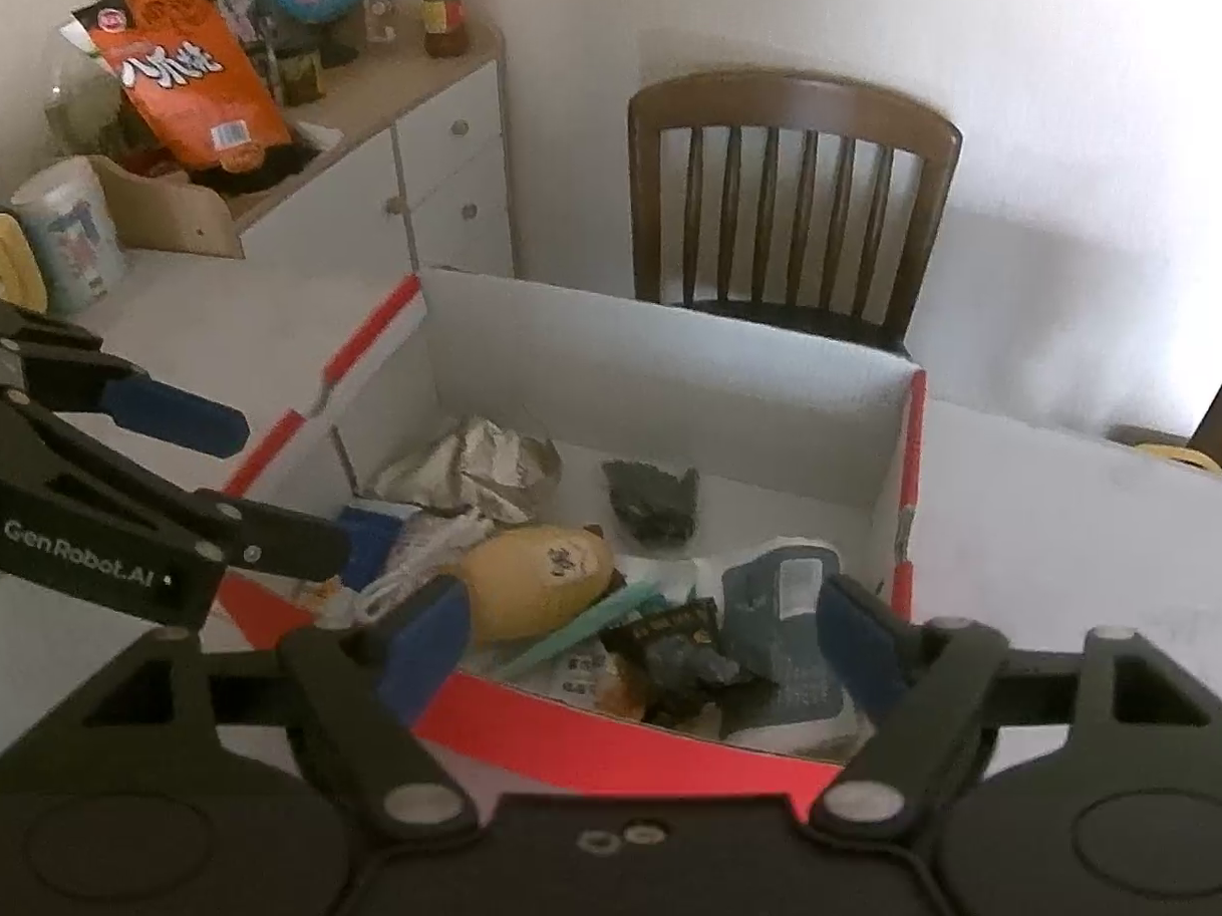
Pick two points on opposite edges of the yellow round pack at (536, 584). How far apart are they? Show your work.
Actual size ≈ 4.8 cm
Edges: (510, 528), (558, 629)
Apparent size = √((558 - 510)² + (629 - 528)²) = 112 px
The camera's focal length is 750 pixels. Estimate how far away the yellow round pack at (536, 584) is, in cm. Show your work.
Distance = focal length × actual size / apparent size = 750 × 4.8 / 112 = 32.1 cm
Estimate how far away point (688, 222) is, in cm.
105.4
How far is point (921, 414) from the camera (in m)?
0.321
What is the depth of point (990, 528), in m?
0.405
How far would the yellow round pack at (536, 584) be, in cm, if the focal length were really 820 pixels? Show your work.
Distance = focal length × actual size / apparent size = 820 × 4.8 / 112 = 35.1 cm
